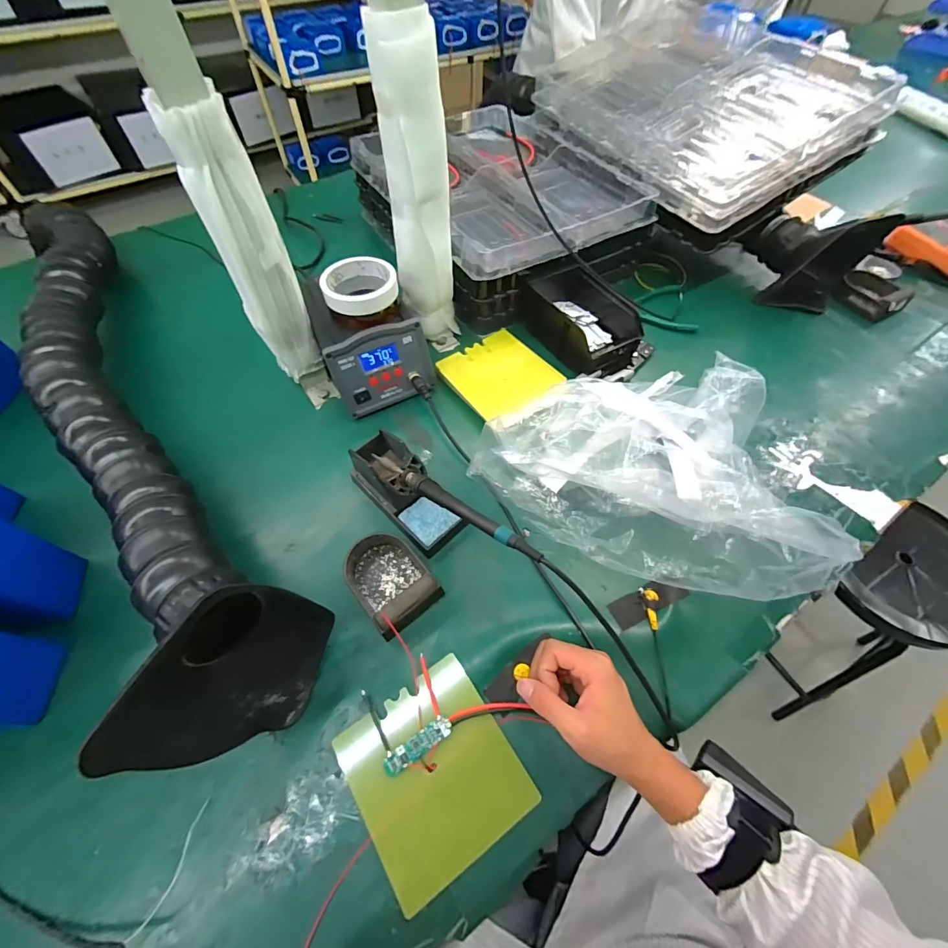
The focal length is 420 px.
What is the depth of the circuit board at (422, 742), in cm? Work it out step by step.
Edges: (385, 771), (451, 722)
True size ≈ 7.3 cm
Size in pixels = √((451 - 385)² + (771 - 722)²) = 82 px
Distance from the camera = focal length × true size / size in pixels = 420 × 7.3 / 82 = 37.4 cm
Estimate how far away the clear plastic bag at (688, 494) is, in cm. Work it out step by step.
Edges: (470, 467), (860, 557)
True size ≈ 46.0 cm
Size in pixels = √((860 - 470)² + (557 - 467)²) = 400 px
Distance from the camera = focal length × true size / size in pixels = 420 × 46.0 / 400 = 48.3 cm
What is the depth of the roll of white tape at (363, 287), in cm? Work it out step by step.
Edges: (318, 285), (398, 285)
True size ≈ 10.2 cm
Size in pixels = 398 - 318 = 80 px
Distance from the camera = focal length × true size / size in pixels = 420 × 10.2 / 80 = 53.5 cm
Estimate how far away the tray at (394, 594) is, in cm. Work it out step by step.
Edges: (358, 541), (416, 619)
True size ≈ 10.4 cm
Size in pixels = √((416 - 358)² + (619 - 541)²) = 97 px
Distance from the camera = focal length × true size / size in pixels = 420 × 10.4 / 97 = 45.0 cm
